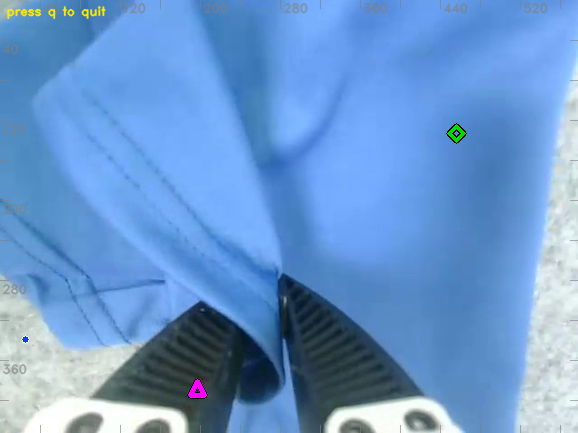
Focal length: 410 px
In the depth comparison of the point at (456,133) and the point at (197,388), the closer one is the point at (197,388).
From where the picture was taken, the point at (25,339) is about 16.2 centimeters away.
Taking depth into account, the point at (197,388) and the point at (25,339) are 11.6 centimeters apart.
